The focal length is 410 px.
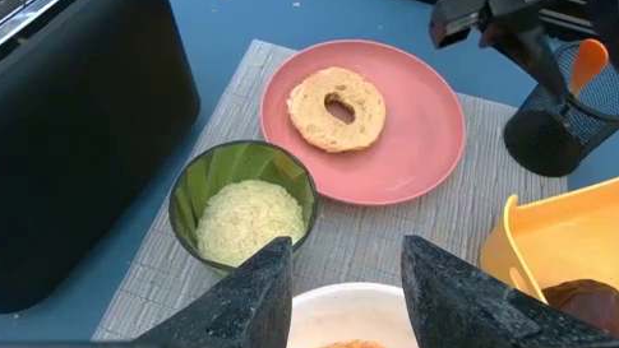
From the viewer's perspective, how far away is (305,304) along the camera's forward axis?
255 mm

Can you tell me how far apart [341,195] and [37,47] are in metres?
0.248

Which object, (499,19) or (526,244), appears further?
(526,244)

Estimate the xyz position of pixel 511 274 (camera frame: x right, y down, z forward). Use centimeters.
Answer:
(14.7, 7.3, 29.5)

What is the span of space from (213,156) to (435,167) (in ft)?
0.711

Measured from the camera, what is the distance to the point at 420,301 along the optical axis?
93 mm

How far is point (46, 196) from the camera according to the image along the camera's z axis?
0.872 feet

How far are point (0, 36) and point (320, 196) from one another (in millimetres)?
259

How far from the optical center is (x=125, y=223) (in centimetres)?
36.4

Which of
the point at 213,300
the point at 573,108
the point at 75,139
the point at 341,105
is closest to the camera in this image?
the point at 213,300

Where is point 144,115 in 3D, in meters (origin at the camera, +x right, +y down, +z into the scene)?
(-0.127, -0.045, 0.321)

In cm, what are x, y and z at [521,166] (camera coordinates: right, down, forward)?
(21.7, -0.8, 41.7)

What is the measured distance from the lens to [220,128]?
1.383 ft

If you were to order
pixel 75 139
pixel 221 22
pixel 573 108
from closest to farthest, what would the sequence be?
pixel 75 139 → pixel 573 108 → pixel 221 22

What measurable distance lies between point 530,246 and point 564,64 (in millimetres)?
167

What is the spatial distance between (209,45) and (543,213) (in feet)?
1.270

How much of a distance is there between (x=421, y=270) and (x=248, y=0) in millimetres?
502

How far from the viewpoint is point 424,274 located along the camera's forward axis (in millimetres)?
90

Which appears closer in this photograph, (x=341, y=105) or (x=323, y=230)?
(x=323, y=230)

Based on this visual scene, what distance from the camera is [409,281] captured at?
0.102 m

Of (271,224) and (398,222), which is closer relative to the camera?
(271,224)

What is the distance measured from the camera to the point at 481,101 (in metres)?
0.461

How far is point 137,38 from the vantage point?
281 mm
